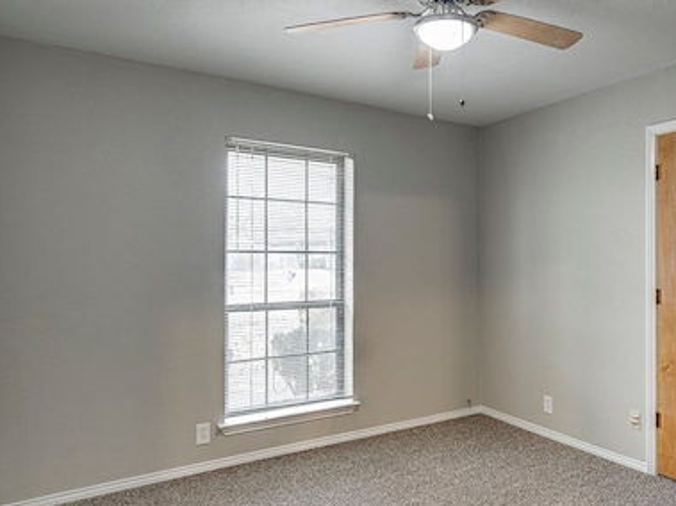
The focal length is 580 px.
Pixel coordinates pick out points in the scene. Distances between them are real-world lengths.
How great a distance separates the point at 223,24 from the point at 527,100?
2.16m

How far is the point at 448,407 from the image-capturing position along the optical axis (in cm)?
456

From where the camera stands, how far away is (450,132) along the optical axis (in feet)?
15.1

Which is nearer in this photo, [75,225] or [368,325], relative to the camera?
[75,225]

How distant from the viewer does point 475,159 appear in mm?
4732

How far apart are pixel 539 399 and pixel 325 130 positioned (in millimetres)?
2502

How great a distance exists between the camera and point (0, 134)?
10.4ft

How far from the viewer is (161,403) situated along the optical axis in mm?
3521

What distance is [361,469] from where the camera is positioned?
3549 mm

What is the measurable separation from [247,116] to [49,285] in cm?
150

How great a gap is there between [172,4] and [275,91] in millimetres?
1243

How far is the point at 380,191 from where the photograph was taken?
4262mm

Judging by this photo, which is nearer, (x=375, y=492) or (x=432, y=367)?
(x=375, y=492)

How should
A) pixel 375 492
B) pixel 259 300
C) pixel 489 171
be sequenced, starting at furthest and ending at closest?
pixel 489 171 > pixel 259 300 > pixel 375 492

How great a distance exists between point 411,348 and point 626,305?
1.62 metres

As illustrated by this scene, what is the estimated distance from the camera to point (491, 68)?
10.9 ft

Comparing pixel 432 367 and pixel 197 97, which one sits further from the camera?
pixel 432 367

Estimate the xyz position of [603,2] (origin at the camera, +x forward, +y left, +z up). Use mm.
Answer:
(2414, -1176, 1109)

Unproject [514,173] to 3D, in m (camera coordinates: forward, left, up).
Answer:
(4.38, -1.39, 0.62)

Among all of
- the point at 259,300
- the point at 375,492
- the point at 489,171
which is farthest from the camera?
the point at 489,171

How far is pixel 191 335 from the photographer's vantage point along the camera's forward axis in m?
3.61

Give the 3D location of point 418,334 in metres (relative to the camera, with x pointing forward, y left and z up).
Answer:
(4.42, -0.63, -0.63)

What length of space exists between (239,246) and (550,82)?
7.38 ft
